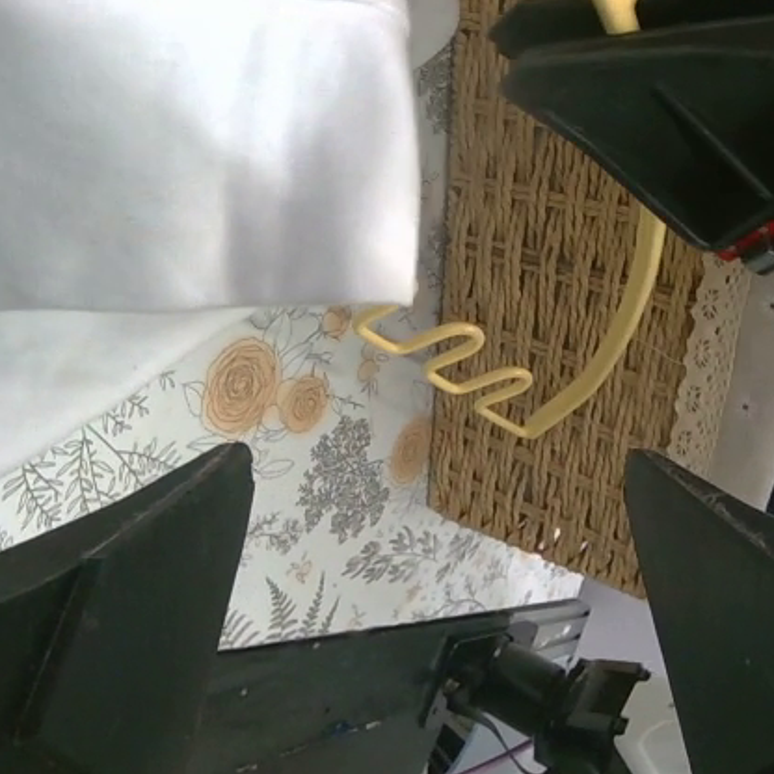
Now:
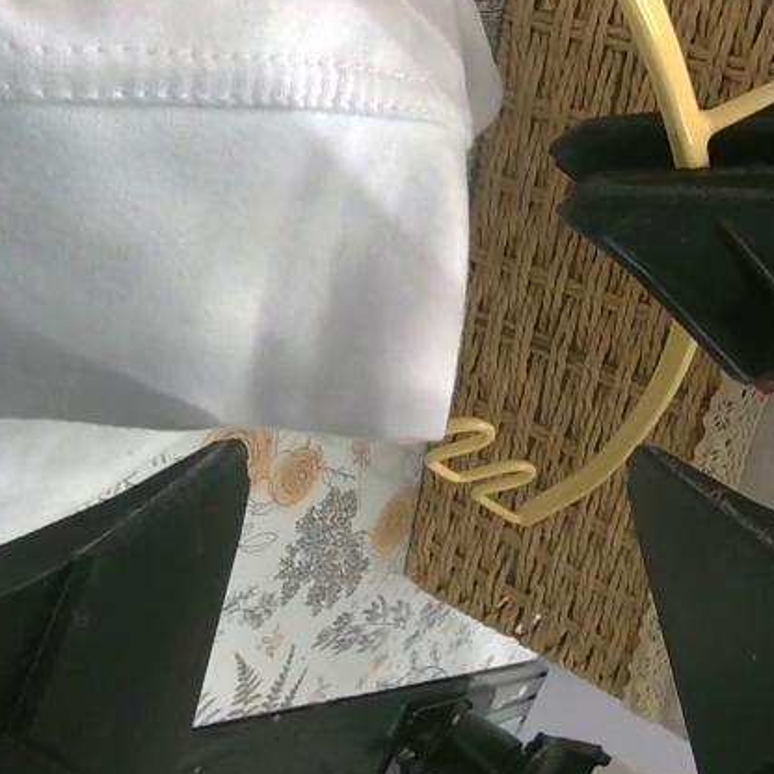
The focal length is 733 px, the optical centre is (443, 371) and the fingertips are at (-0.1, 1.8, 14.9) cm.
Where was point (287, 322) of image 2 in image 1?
[252, 200]
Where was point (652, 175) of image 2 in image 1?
[583, 43]
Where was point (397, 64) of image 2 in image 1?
out of view
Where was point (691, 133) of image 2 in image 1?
out of view
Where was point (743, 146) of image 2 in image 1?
[670, 9]
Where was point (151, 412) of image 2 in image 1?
[134, 295]
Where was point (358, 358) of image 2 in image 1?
[321, 233]
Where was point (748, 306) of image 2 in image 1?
[697, 171]
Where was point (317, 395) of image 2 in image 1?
[287, 271]
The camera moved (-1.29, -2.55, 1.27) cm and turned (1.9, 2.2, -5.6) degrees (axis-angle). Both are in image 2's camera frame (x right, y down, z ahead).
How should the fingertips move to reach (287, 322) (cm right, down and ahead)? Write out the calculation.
Same point in image 1: (252, 200)
Lens distortion: small
With the camera's turn undone = (252, 200) rotated by (-1.9, -2.2, 5.6) degrees = (240, 205)
Disparity in y = 205 − 322 = -117 px
Pixels from centre = 205 − 371 = -166 px
Depth = (focal length × move down − pixels from centre × move ahead) / disparity = (733 × (-2.55) − (-166) × 1.27) / (-117) = (-1869.15 − (-210.82)) / (-117) = -1658.33 / (-117) = 14.2 cm
Right of the camera = (x − centre x) × depth / focal length = (287 − 443) × 14.2 / 733 = -3.0 cm
Down from the camera = (y − centre y) × depth / focal length = (322 − 371) × 14.2 / 733 = -0.9 cm
From the fingertips = (right, down, depth) − fingertips = (-3.0, -0.9, 14.2) − (-0.1, 1.8, 14.9) = (-2.9, -2.7, -0.7) cm
Between the fingers? no
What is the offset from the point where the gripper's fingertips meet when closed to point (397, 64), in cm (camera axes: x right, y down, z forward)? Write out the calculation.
Same point in image 1: out of view, so can't triangulate
Depth ≈ 13.1 cm
Right of the camera = (x − centre x) × depth / focal length = (397 − 443) × 13.1 / 733 = -0.8 cm
Down from the camera = (y − centre y) × depth / focal length = (64 − 371) × 13.1 / 733 = -5.5 cm
From the fingertips = (right, down, depth) − fingertips = (-0.8, -5.5, 13.1) − (-0.1, 1.8, 14.9) = (-0.7, -7.3, -1.8) cm
Between the fingers? no
